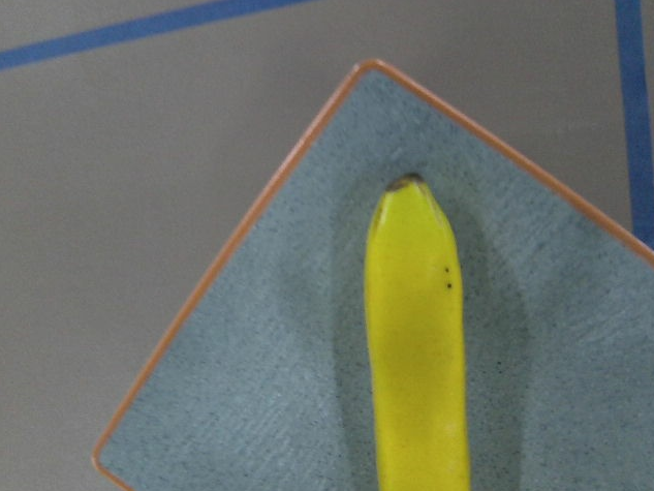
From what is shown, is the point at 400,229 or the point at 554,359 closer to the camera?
the point at 400,229

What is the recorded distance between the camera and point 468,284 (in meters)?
0.20

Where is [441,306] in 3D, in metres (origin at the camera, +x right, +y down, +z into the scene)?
(0.041, 0.022, 0.170)

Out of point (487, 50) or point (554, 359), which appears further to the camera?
point (487, 50)

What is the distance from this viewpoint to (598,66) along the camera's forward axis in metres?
0.21

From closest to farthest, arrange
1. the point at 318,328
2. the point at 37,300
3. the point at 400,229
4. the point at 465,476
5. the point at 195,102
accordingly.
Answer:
the point at 400,229
the point at 465,476
the point at 318,328
the point at 195,102
the point at 37,300

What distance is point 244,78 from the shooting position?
9.80 inches

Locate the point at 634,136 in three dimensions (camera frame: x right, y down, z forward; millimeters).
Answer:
(139, -49, 215)

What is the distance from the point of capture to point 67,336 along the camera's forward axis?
0.942 ft

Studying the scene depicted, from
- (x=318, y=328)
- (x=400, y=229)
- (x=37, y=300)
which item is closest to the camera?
(x=400, y=229)

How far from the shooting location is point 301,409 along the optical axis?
0.23m

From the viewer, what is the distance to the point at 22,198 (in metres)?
0.28

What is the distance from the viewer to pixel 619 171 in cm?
21.8

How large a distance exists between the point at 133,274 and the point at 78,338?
56mm

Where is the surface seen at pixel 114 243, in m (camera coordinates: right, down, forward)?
(-0.122, -0.001, 0.274)

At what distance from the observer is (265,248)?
0.20 metres

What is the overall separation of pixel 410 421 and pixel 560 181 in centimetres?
13.0

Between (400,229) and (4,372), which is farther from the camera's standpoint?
(4,372)

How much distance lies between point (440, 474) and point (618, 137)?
0.17 meters

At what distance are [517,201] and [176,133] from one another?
7.02 inches

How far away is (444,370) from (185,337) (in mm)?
108

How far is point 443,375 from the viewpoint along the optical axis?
178 millimetres
